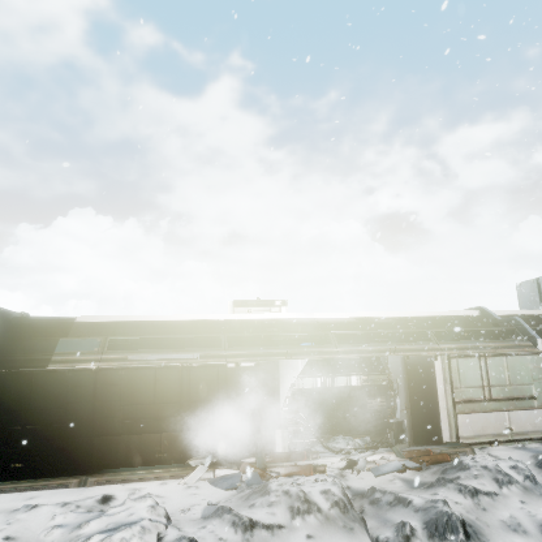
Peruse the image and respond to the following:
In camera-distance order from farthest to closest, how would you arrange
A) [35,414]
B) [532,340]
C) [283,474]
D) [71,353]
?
[532,340] → [71,353] → [35,414] → [283,474]

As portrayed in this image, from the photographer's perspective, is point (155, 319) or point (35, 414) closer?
point (35, 414)

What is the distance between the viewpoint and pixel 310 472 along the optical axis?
10.3 metres

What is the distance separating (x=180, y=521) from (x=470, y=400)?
9682 mm

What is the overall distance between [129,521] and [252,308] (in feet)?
38.1

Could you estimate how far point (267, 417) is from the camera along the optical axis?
464 inches

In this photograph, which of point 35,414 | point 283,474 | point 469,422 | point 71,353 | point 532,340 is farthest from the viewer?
point 532,340

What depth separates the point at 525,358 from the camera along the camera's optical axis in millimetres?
13780

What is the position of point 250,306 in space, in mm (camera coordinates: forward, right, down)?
(18531, -893, 1712)

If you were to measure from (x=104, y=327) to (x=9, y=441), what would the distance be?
440 centimetres

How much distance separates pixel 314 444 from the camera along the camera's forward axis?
493 inches

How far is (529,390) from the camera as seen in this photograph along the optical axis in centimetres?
1355

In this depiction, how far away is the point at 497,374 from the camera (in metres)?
13.5

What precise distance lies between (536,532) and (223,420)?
7630 mm

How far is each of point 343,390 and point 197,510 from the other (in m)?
13.5

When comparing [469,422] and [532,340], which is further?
[532,340]

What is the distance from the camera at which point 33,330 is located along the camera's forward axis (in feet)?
45.5

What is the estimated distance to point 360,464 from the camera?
1065cm

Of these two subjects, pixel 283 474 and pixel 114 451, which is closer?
pixel 283 474

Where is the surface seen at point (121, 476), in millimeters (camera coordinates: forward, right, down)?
(10468, -3782, 5272)

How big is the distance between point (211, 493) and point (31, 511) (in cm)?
368

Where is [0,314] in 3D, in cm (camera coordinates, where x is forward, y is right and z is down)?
(1366, -880, 151)

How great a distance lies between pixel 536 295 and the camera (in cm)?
2346
